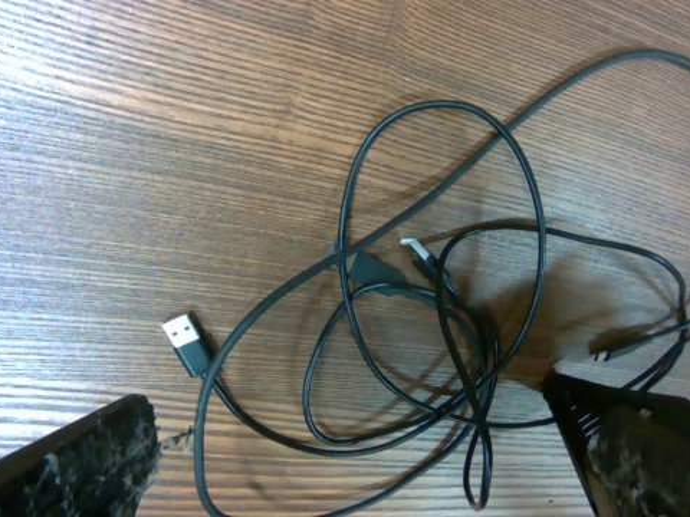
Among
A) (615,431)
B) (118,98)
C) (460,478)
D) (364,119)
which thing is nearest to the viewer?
(615,431)

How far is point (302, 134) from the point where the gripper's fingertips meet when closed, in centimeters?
14.5

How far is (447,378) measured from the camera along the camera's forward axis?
0.860 feet

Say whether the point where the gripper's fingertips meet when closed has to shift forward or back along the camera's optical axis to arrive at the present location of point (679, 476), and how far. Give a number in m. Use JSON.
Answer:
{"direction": "back", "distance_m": 0.028}

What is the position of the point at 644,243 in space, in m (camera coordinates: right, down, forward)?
(0.180, -0.009, 0.265)

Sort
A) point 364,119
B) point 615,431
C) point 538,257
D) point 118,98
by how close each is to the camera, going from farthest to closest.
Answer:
point 538,257 → point 364,119 → point 118,98 → point 615,431

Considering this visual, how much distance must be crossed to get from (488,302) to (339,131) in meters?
0.123

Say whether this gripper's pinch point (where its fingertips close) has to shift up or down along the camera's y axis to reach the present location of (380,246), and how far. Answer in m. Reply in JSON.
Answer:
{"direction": "up", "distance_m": 0.040}

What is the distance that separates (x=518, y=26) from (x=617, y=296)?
0.169 meters

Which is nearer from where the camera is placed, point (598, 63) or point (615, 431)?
point (615, 431)

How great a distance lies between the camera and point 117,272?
208 millimetres

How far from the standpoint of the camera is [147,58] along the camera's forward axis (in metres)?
0.187

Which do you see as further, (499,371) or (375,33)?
(499,371)

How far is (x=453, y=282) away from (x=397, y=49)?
0.386 feet

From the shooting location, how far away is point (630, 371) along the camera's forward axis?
29.3 cm

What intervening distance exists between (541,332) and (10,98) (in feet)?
0.901

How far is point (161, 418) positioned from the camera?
0.232 meters

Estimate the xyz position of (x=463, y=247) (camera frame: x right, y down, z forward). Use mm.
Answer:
(62, -6, 240)

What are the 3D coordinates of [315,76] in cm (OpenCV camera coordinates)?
(-1.2, -7.8, 20.1)

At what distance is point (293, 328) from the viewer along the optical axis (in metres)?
0.233

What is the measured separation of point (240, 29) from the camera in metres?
0.190

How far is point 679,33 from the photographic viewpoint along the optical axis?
9.07 inches

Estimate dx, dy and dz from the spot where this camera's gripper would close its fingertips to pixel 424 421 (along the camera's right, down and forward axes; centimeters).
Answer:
(4.0, 6.1, 17.2)

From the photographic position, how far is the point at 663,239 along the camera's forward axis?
0.878 feet

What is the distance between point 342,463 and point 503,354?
0.111 m

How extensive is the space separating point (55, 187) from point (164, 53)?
6.8 centimetres
